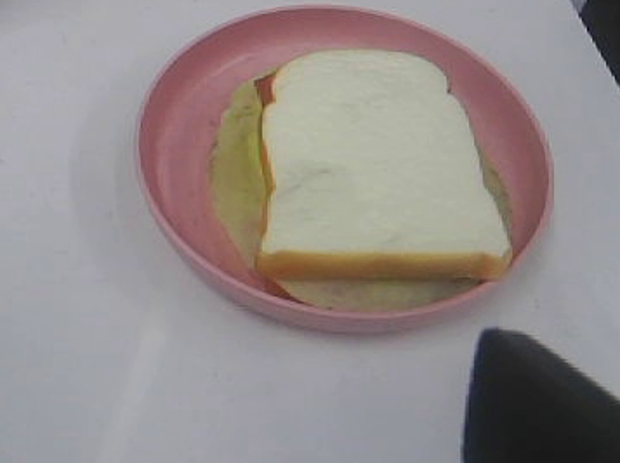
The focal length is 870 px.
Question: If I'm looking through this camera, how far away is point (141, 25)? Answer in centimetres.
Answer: roughly 51.5 centimetres

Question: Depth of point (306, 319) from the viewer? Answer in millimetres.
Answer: roughly 384 millimetres

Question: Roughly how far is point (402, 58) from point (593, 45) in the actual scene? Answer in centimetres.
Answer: roughly 16.6 centimetres

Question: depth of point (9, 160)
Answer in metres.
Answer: roughly 0.442 metres

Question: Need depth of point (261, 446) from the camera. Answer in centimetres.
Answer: roughly 36.8 centimetres

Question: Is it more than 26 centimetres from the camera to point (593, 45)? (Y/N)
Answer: Y

